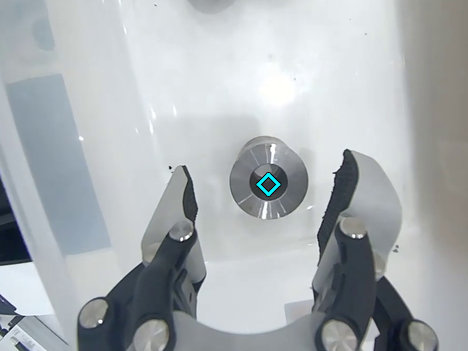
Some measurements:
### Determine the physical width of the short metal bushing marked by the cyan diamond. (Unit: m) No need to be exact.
0.04m.

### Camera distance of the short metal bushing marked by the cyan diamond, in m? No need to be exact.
0.12m.

